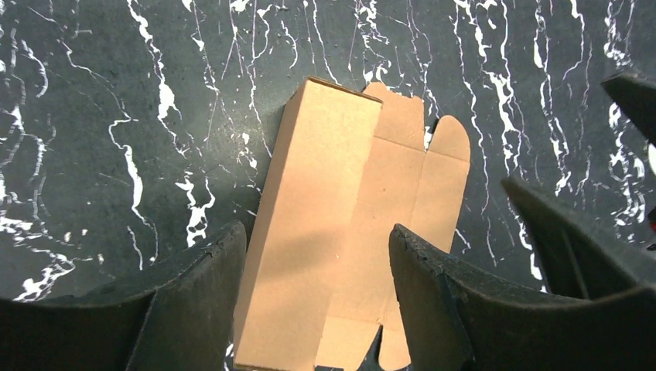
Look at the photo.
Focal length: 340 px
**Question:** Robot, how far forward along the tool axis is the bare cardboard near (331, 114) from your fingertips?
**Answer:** 8.0 centimetres

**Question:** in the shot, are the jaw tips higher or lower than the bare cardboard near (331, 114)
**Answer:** lower

